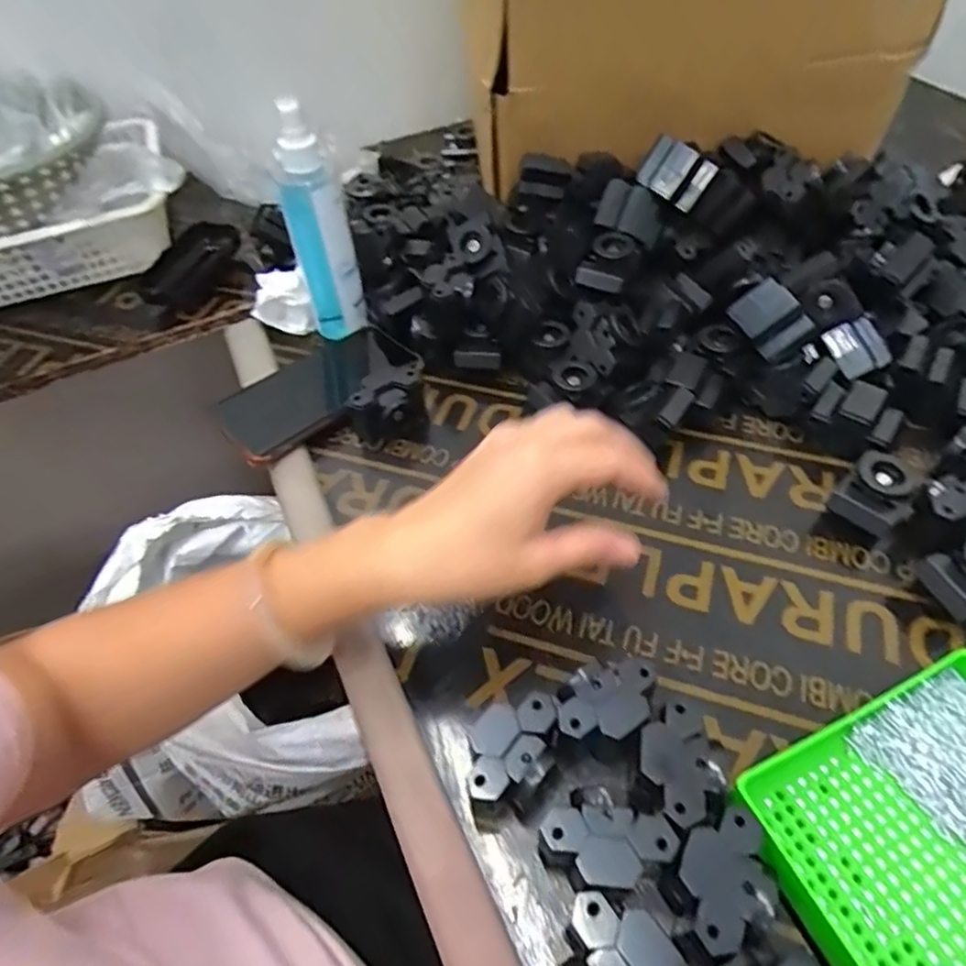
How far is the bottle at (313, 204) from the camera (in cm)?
50.6
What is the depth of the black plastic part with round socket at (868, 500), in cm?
40.6
